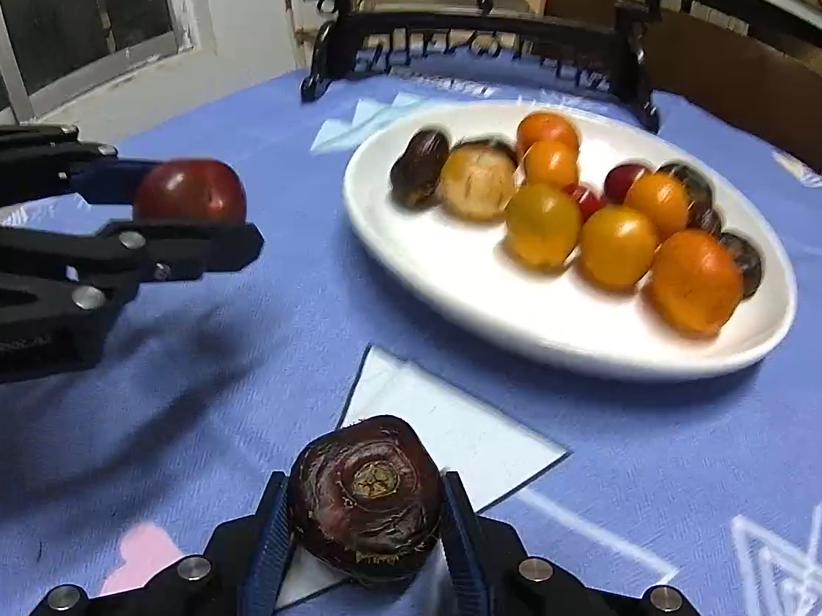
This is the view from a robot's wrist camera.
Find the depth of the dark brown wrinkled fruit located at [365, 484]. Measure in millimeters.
approx. 108 millimeters
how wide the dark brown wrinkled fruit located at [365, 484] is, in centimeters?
approx. 3.9 centimeters
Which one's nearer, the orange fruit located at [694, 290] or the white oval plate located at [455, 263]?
the orange fruit
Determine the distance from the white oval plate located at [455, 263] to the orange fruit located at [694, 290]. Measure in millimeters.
approx. 112 millimeters
